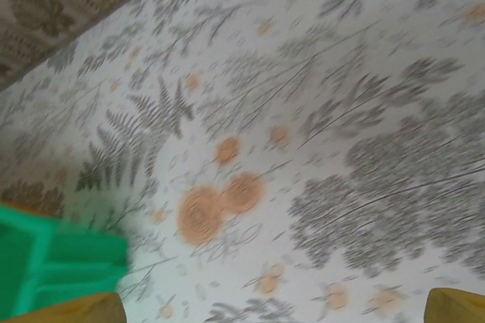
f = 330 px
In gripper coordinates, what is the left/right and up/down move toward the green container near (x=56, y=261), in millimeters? Shift 147 mm left and 71 mm down.
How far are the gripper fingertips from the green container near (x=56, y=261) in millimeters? It's 196 mm.
